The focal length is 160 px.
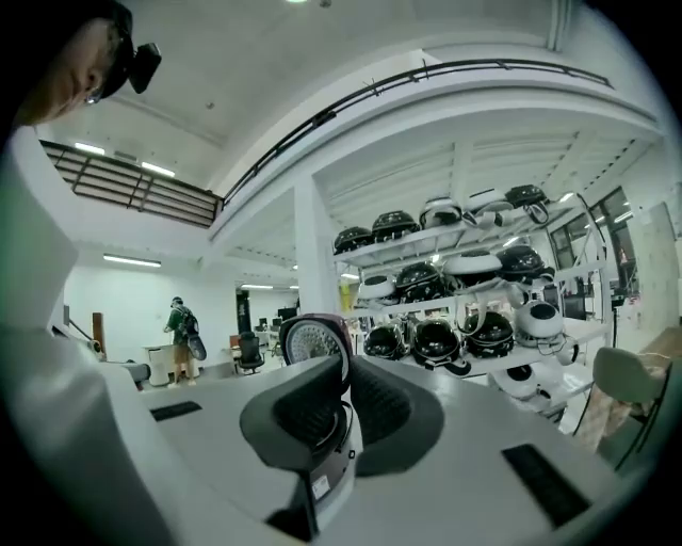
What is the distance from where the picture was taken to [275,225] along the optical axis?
252.3 cm

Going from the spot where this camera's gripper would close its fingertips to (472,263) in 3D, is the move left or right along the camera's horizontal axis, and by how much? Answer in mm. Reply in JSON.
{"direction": "right", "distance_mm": 718}

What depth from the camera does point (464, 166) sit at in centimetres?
138.9

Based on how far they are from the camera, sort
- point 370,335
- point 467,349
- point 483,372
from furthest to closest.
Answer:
point 370,335, point 467,349, point 483,372

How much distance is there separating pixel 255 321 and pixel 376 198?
6142 mm

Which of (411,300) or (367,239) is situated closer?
(411,300)

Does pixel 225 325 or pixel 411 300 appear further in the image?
pixel 225 325

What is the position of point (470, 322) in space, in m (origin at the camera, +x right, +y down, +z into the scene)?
(0.884, 0.315, 0.954)

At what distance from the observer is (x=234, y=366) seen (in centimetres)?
321.5

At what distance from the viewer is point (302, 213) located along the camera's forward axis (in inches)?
51.05

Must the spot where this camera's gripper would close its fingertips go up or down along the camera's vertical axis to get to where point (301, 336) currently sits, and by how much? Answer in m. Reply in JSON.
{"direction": "down", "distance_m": 0.141}

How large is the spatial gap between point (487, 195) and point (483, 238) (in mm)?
560

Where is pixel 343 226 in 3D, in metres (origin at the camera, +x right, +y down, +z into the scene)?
(-0.046, -0.986, 2.973)

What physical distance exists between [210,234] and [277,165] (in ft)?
6.595

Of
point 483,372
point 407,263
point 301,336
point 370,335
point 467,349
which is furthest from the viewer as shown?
point 407,263

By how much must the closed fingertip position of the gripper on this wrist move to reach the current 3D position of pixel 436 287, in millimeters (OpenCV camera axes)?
(574, 4, 824)

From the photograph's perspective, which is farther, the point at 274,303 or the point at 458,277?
the point at 274,303

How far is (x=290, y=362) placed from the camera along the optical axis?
518mm

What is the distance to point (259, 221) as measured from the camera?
6.253 feet

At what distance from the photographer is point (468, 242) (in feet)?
4.136

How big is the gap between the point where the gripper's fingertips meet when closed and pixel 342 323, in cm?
34.1

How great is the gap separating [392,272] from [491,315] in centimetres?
100.6

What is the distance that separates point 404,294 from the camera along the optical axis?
1.017 meters

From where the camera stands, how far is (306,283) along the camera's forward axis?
46.96 inches

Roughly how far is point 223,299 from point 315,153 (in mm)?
4217

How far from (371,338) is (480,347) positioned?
798 mm

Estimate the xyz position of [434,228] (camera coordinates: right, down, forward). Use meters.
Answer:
(0.551, -0.310, 0.907)
